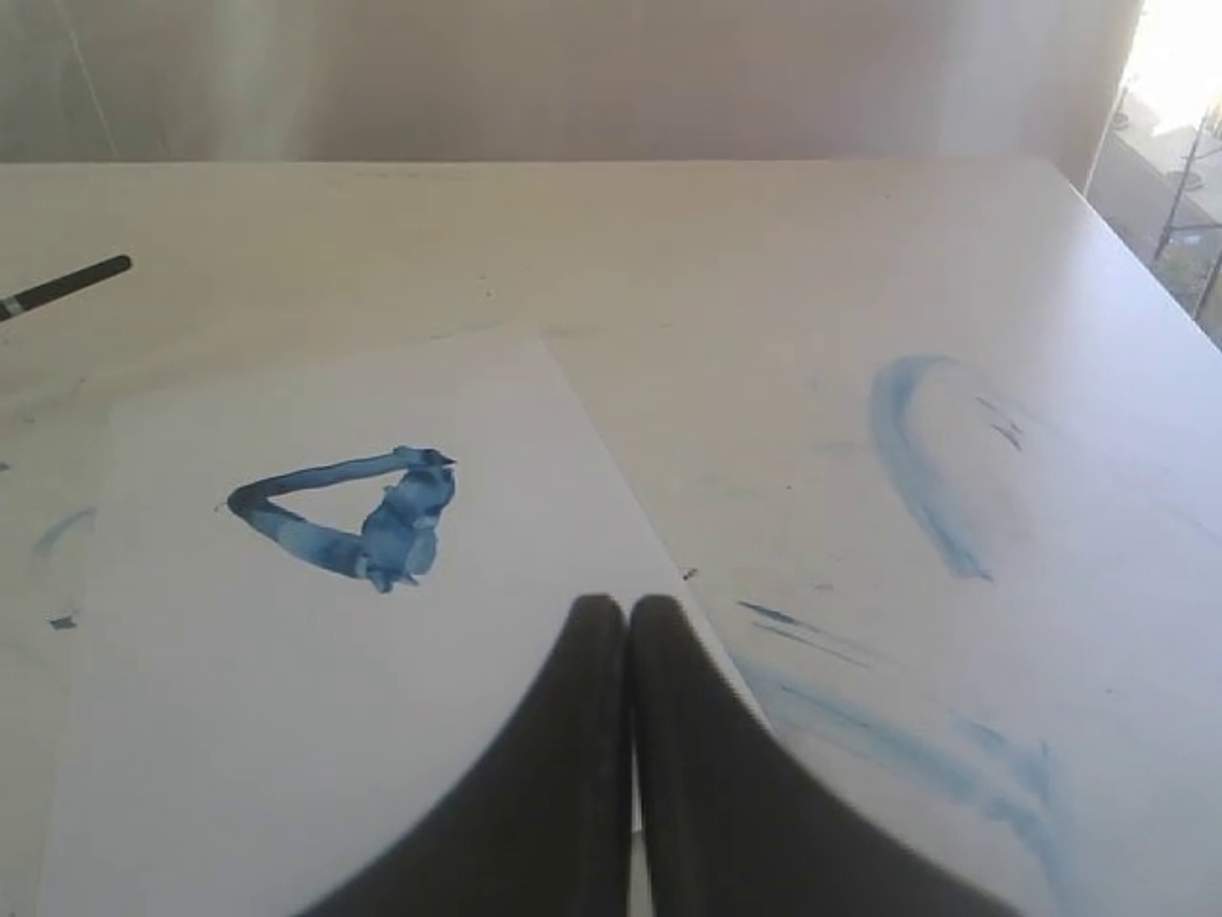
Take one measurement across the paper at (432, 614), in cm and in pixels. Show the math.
True size: about 21.1 cm
Opposite edges: (75, 681), (674, 570)
Size in the image = sqrt((674 - 75)^2 + (681 - 570)^2) = 609 px
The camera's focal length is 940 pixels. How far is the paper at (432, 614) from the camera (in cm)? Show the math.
Depth = focal length * true size / size in the image = 940 * 21.1 / 609 = 32.6 cm
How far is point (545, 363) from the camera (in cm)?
47.7
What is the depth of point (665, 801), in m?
0.076
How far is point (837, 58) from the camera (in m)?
0.731
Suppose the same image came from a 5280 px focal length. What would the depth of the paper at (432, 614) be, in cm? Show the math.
Depth = focal length * true size / size in the image = 5280 * 21.1 / 609 = 182.9 cm
